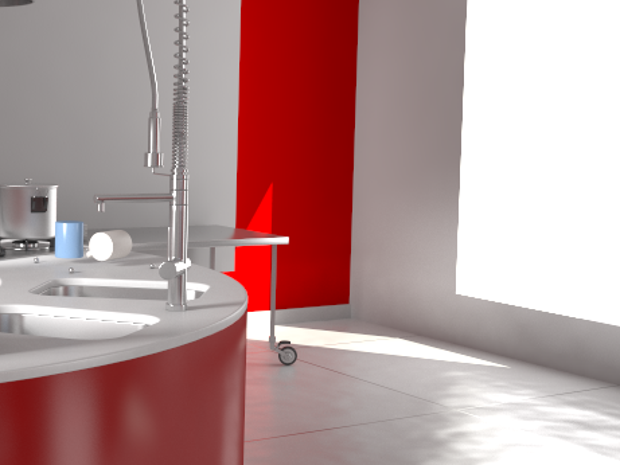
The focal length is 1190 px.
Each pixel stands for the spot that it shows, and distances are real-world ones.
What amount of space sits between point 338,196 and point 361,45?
0.99m

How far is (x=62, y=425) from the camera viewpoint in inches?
80.9

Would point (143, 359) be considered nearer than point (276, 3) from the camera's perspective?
Yes

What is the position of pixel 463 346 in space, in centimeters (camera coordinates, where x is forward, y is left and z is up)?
(705, -89, -66)

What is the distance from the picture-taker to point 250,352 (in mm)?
6626

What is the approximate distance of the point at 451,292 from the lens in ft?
23.3

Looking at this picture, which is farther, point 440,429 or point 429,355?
point 429,355

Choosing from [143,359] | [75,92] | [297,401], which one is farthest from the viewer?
[75,92]

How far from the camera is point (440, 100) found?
7130 mm

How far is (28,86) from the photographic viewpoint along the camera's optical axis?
612 centimetres

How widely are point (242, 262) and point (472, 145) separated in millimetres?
1568

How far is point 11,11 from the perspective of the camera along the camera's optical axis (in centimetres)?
602

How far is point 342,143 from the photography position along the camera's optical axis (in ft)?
25.4

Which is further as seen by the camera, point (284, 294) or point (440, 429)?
point (284, 294)

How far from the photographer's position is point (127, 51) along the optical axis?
643 cm

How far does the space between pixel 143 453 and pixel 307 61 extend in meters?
5.50

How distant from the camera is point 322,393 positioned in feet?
18.8

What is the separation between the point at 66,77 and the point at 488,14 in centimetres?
250

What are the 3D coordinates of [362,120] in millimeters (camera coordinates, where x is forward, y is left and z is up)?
(7729, -335, 726)

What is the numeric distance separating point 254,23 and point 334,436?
316cm

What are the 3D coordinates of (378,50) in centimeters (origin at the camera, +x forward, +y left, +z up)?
(758, -43, 115)

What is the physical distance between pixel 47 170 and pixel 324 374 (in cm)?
180

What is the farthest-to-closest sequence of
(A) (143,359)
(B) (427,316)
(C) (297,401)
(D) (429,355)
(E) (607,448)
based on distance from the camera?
(B) (427,316)
(D) (429,355)
(C) (297,401)
(E) (607,448)
(A) (143,359)
